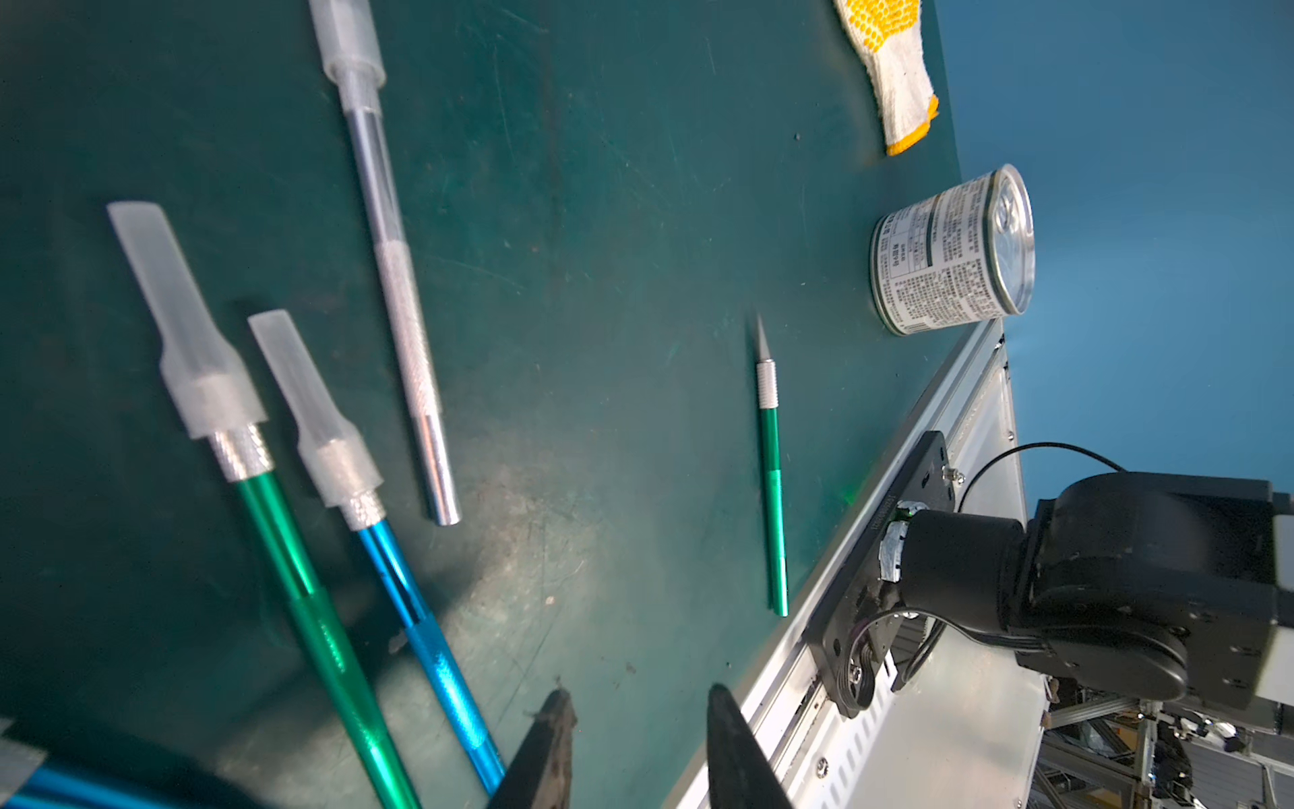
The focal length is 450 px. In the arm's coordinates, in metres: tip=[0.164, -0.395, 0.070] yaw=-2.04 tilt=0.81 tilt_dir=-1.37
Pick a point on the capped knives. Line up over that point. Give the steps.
Capped knives: pixel (242, 453)
Where the gripper would land: (523, 606)
Offset right in the picture ≈ -0.064 m
Offset up in the picture ≈ 0.046 m
Picture right, in the arm's axes = (cos(yaw), sin(yaw)) = (cos(-2.04), sin(-2.04)) = (-0.452, -0.892)
Picture up, in the arm's axes = (-sin(yaw), cos(yaw)) = (0.892, -0.452)
Move = offset right × picture right + offset up × picture up = -0.064 × (-0.452, -0.892) + 0.046 × (0.892, -0.452) = (0.070, 0.036) m
New position = tip + move = (0.164, -0.395) + (0.070, 0.036) = (0.234, -0.359) m
Length of the move = √(0.070² + 0.036²) = 0.079 m
Lined up to begin with (within 0.02 m)? 0.079 ≥ 0.02, so no
